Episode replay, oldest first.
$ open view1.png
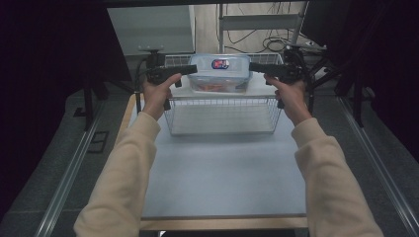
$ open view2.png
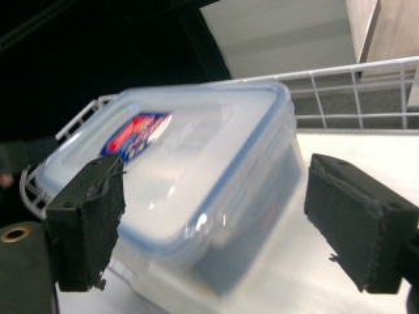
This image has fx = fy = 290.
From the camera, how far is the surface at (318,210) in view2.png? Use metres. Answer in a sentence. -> Along the camera's viewing axis, the surface at (318,210) in view2.png is 0.10 m out.
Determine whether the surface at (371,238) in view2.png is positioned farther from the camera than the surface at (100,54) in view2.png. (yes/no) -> no
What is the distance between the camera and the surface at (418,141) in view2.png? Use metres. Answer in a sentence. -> The camera is separated from the surface at (418,141) in view2.png by 0.42 m.
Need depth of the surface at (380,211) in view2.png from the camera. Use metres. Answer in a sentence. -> Looking through the camera, the surface at (380,211) in view2.png is about 0.07 m away.
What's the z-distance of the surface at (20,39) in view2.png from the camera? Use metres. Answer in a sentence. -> In camera coordinates, the surface at (20,39) in view2.png has a depth of 1.02 m.
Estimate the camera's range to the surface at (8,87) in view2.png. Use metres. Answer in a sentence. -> The surface at (8,87) in view2.png appears at a camera distance of 1.01 m.
